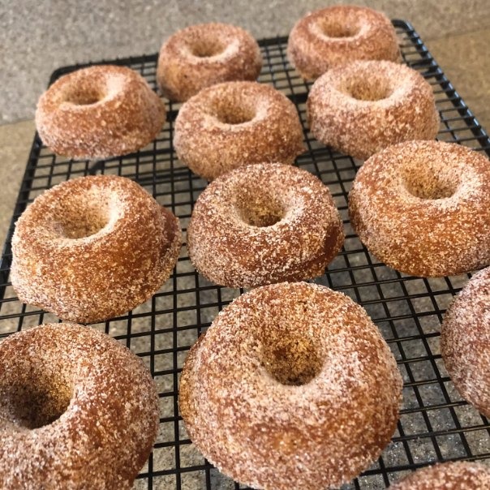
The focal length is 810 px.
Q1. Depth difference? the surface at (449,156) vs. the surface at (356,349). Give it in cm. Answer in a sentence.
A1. The extra depth of the surface at (449,156) over the surface at (356,349) is 7.4cm.

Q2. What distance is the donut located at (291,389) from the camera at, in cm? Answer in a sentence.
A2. The camera depth at the donut located at (291,389) is 28.7cm.

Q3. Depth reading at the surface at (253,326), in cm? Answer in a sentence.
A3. From the viewpoint of this photo, the surface at (253,326) is 30.5cm away.

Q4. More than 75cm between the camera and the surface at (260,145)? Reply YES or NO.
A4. NO

